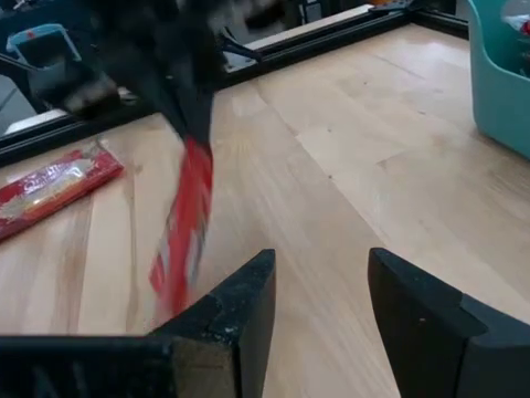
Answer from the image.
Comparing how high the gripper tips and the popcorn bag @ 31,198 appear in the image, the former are lower.
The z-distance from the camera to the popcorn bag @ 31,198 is 39.7 cm.
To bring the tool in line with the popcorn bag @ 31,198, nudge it left.
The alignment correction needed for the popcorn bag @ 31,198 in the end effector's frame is 29.7 cm left and 8.2 cm down.
